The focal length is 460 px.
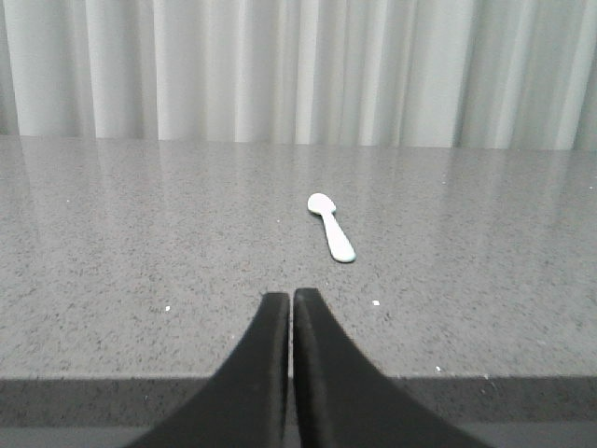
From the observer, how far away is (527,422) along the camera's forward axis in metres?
0.31

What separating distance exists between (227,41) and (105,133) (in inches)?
11.20

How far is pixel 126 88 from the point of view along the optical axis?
87.8 centimetres

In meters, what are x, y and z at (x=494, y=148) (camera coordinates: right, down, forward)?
(0.406, -0.109, 0.915)

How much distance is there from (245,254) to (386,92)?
1.858 ft

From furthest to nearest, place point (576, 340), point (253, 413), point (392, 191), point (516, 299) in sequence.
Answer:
point (392, 191), point (516, 299), point (576, 340), point (253, 413)

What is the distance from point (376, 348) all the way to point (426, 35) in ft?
2.35

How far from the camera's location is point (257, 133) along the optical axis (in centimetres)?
90.2

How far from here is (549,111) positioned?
3.015 feet

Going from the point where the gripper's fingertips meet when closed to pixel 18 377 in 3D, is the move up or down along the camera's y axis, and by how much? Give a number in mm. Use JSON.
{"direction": "down", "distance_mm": 73}

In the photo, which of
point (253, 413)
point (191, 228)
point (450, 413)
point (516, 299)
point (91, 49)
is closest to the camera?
point (253, 413)

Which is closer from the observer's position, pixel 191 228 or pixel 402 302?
pixel 402 302

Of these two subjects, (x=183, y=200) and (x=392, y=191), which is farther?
(x=392, y=191)

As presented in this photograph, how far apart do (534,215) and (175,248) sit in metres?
0.42

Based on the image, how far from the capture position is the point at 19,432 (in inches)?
11.38

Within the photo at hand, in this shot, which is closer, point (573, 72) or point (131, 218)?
point (131, 218)

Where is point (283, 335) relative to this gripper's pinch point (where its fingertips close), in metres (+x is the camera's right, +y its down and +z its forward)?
(-0.001, -0.004, -0.028)

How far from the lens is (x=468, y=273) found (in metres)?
0.42

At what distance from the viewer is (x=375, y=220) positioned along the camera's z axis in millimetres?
528

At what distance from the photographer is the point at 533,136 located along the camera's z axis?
36.99 inches

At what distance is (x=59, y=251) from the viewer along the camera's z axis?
1.402 ft

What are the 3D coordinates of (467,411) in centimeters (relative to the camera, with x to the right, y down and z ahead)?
(11.5, 13.3, 30.0)

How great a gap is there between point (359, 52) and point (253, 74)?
0.20 m

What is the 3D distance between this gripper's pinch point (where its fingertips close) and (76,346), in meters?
0.24

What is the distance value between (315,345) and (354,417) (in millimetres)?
23

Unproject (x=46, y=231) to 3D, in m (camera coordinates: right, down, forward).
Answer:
(-0.242, 0.028, 0.467)

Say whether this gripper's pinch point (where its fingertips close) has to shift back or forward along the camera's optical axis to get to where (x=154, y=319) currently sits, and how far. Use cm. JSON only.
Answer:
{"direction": "forward", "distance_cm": 21.2}
